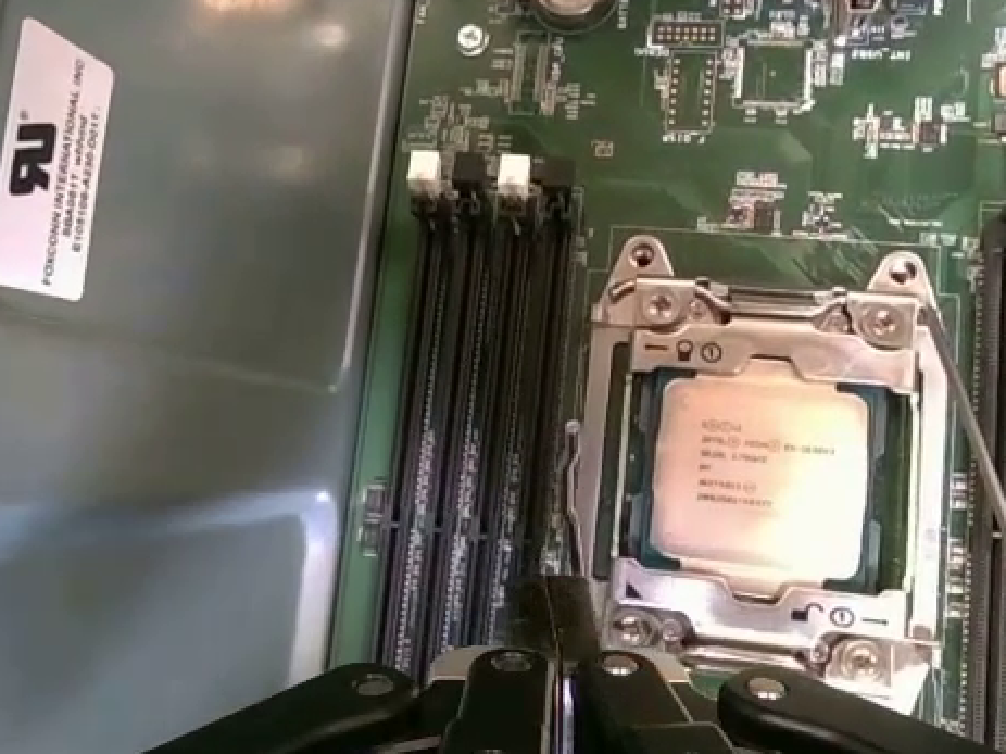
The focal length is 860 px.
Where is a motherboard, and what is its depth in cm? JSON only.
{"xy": [763, 53], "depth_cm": 19.8}
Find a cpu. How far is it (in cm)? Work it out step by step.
Pixel: (757, 479)
Opposite edges: (652, 474), (867, 481)
Size in the image = √((867 − 652)² + (481 − 474)²) = 215 px
True size ≈ 4.3 cm
Distance = focal length × true size ÷ size in the image = 860 × 4.3 ÷ 215 = 17.2 cm
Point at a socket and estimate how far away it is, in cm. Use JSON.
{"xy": [655, 466], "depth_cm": 18.3}
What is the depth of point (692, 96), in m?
0.20
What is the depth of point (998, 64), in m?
0.19
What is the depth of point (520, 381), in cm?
19.6
